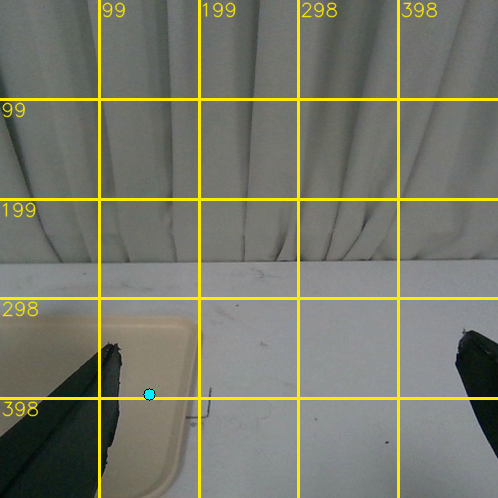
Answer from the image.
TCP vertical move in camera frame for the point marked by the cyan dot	down
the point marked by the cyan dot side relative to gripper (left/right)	left
